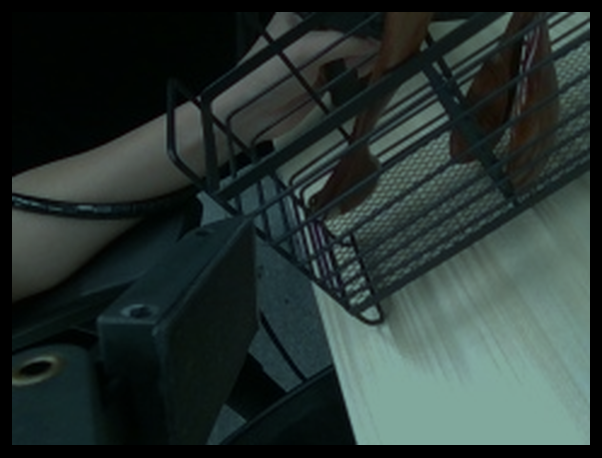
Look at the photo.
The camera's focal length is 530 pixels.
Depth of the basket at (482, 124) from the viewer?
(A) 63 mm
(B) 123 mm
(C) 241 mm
C
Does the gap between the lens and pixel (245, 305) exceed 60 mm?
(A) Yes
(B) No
A
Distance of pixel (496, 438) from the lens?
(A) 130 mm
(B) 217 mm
B
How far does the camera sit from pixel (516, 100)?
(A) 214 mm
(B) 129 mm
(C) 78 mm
A
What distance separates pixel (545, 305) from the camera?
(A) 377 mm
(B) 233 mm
B
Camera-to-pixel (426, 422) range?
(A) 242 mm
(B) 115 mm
A
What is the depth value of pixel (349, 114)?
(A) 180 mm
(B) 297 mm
A
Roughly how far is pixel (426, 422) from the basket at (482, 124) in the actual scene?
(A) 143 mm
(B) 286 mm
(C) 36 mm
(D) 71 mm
A
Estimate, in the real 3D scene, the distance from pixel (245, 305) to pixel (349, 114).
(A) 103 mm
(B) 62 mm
A
